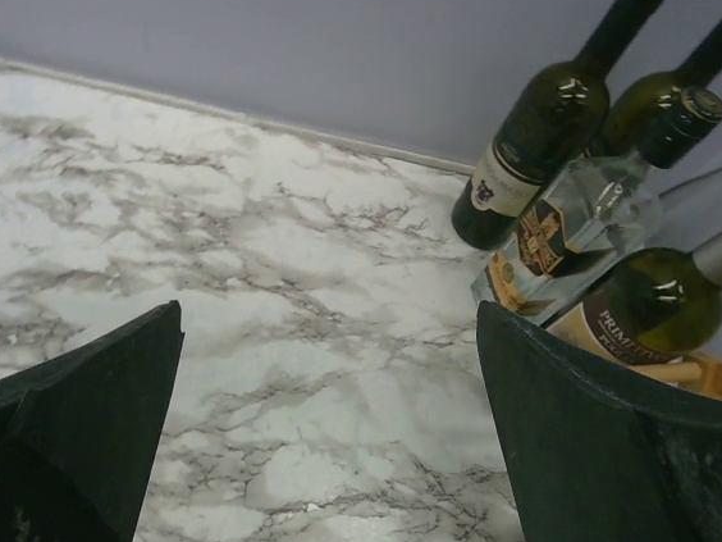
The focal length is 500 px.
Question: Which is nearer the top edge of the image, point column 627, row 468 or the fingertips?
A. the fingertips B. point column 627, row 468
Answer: A

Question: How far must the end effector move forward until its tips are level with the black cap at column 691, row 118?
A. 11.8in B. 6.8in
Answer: B

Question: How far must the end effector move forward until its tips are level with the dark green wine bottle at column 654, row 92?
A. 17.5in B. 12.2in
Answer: B

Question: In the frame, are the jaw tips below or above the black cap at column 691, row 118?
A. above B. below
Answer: B

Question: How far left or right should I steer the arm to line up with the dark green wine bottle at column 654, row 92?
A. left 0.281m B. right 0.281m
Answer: B

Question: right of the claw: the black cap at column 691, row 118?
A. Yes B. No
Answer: A

